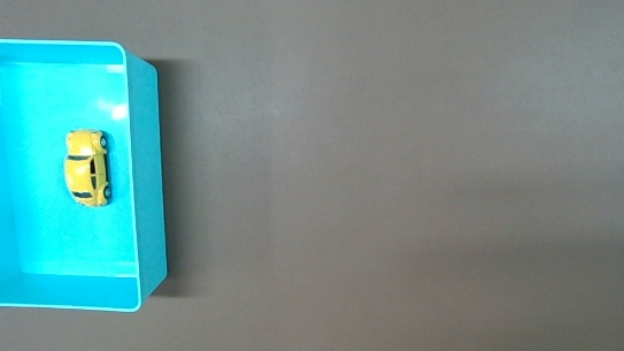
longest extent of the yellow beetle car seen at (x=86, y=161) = 0.103 m
